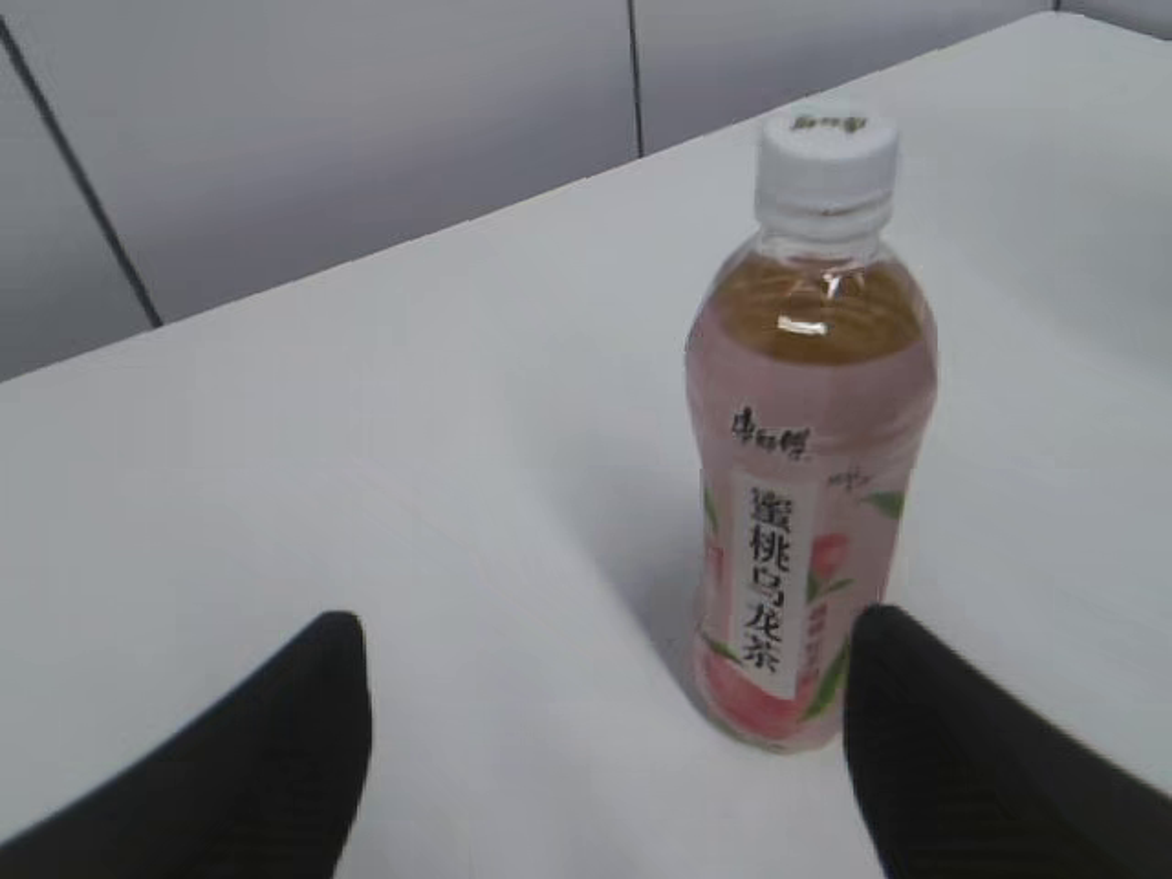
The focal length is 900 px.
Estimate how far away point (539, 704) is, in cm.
33.4
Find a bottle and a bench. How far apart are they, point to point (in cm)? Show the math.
Bottle: at (806, 477), depth ~ 22.0 cm
Bench: at (367, 477), depth ~ 43.1 cm
Offset in the image plane ~ 15.9 cm
Depth offset = 43.1 - 22.0 = 21.1 cm
Total distance = sqrt(offset in the image plane**2 + depth offset**2) = sqrt(15.9**2 + 21.1**2) = 26.4 cm
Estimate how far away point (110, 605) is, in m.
0.386
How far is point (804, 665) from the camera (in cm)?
27.2
